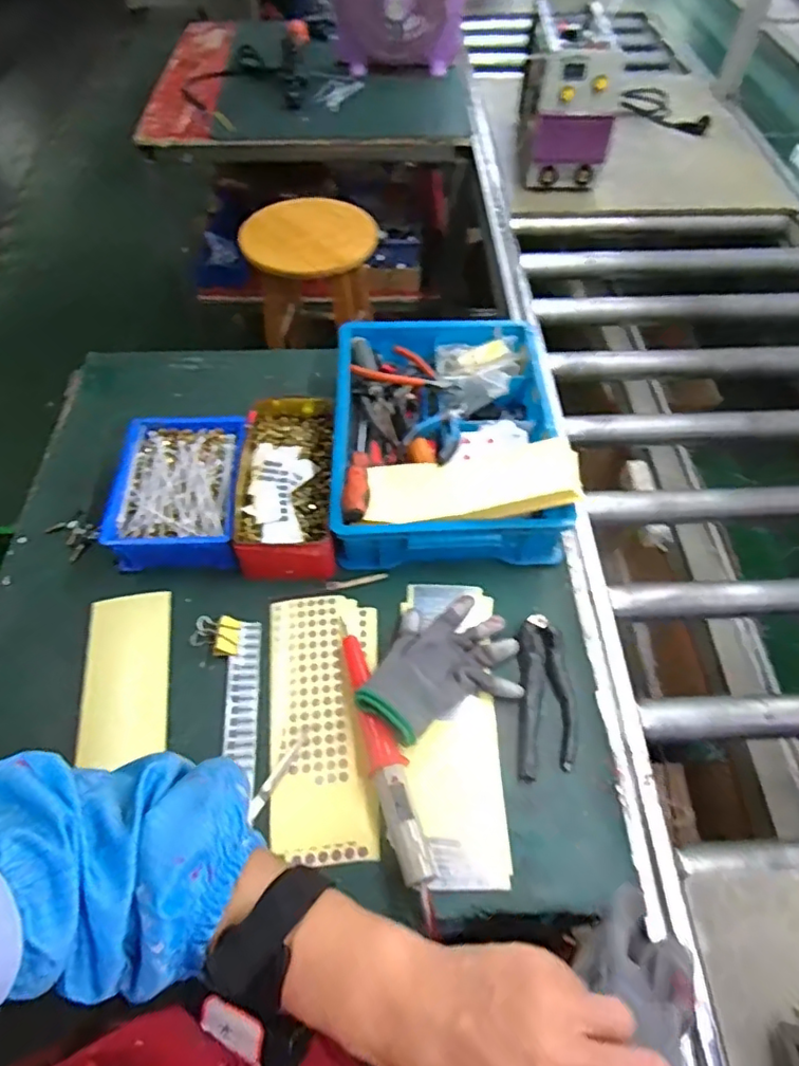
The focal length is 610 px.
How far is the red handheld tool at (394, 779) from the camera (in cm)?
59.6
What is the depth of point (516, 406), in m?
0.761
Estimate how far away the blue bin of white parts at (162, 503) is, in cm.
75.8
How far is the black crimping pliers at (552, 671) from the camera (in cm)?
65.1
